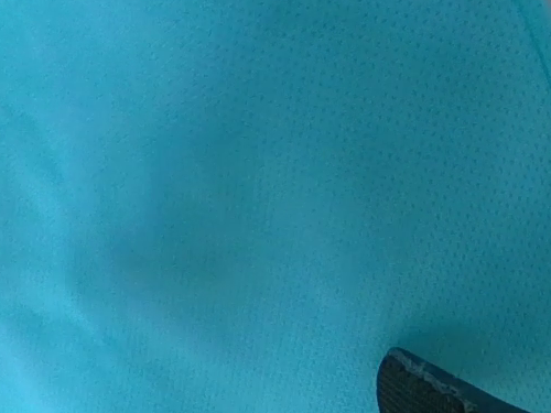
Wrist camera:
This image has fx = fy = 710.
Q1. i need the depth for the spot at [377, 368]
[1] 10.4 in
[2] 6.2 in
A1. [2]

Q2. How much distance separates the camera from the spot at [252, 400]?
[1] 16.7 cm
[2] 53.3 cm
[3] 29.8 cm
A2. [1]

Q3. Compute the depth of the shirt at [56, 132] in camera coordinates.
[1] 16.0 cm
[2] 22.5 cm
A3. [1]

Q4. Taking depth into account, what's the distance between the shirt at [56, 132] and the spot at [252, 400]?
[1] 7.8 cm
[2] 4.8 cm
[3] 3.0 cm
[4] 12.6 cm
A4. [1]

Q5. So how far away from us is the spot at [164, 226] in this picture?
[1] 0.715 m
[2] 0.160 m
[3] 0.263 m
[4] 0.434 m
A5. [2]

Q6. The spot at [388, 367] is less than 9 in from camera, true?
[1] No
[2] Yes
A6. [2]

